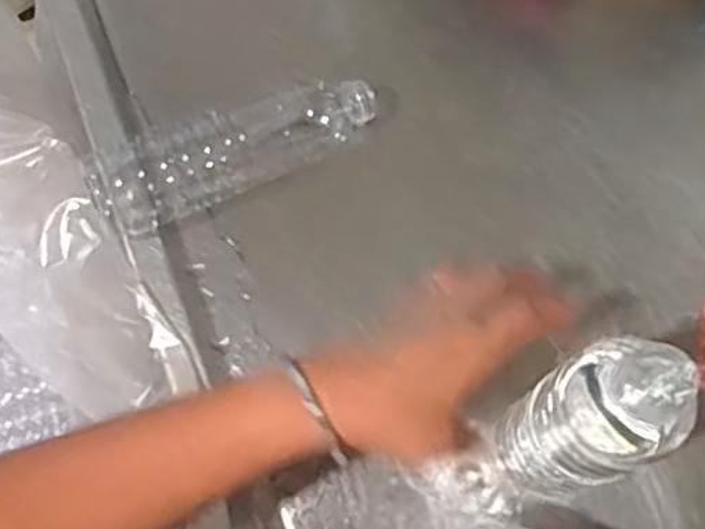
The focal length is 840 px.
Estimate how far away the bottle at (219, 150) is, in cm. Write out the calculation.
Edge pixels: (103, 208), (374, 91)
Actual size ≈ 20.4 cm
Apparent size = √((374 - 103)² + (208 - 91)²) = 295 px
Distance = focal length · actual size / apparent size = 840 · 20.4 / 295 = 58.1 cm
